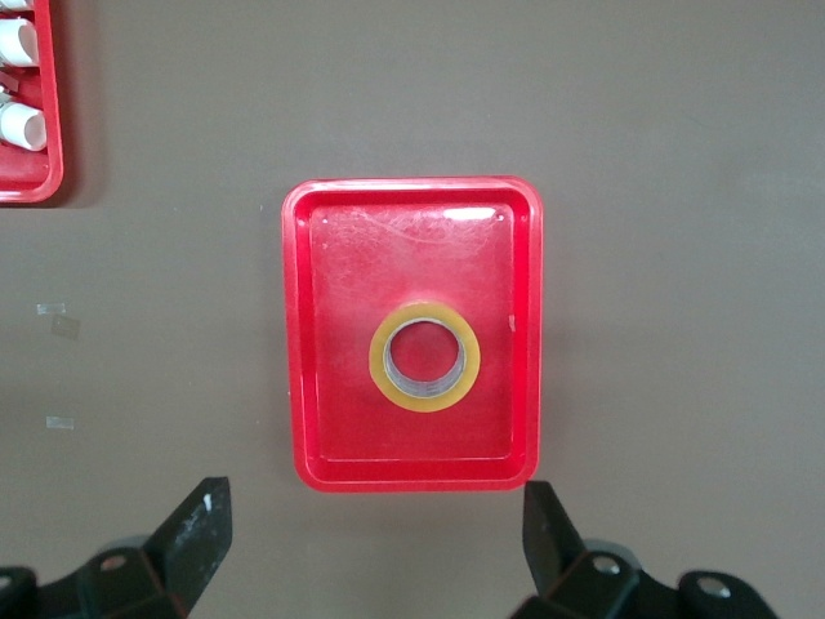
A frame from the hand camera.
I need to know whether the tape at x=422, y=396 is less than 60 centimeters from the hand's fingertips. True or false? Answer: True.
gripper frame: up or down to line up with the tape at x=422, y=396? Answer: Down.
